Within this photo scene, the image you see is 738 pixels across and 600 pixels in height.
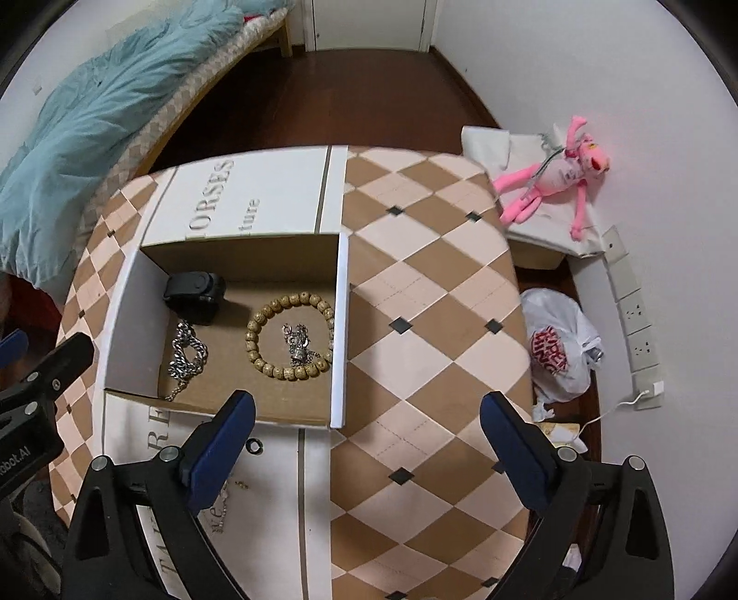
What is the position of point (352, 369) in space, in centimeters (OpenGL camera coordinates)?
(-1.1, -4.2, -21.7)

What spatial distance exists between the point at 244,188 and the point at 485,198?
27.5 centimetres

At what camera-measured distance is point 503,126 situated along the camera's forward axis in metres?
0.904

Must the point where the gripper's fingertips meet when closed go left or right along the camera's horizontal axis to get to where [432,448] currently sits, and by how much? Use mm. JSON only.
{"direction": "right", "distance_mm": 49}

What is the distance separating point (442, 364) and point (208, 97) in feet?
6.398

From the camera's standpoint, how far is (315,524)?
0.172 metres

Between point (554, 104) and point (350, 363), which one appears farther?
point (554, 104)

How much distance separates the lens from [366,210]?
0.270m

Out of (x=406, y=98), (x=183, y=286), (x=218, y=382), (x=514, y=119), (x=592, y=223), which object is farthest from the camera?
(x=406, y=98)

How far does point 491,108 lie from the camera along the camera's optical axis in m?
0.958

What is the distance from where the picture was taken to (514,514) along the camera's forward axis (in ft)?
0.565

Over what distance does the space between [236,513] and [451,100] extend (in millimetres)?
1685

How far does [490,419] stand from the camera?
0.322 ft

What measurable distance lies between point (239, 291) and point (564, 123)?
0.941 metres

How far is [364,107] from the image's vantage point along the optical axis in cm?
105.3

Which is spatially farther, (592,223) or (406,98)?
(406,98)

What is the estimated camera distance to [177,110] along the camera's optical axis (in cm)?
45.3

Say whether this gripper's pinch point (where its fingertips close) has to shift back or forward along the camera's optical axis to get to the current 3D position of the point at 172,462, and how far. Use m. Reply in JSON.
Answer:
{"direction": "back", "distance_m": 0.070}

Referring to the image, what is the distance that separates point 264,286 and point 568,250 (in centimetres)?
70.2

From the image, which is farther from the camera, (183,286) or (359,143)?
(359,143)

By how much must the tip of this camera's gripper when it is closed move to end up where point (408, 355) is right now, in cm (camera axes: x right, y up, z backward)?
(3.2, 0.4, -9.2)

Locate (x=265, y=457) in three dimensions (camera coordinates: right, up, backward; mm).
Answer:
(-78, -110, -190)

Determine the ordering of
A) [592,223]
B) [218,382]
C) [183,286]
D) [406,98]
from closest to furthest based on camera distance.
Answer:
[183,286] < [218,382] < [592,223] < [406,98]

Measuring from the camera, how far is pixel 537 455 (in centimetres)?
6.6

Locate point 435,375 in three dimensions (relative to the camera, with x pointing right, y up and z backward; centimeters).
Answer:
(5.4, -4.8, -21.6)

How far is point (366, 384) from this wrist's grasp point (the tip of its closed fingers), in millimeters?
85

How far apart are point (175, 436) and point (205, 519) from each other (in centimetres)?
7.8
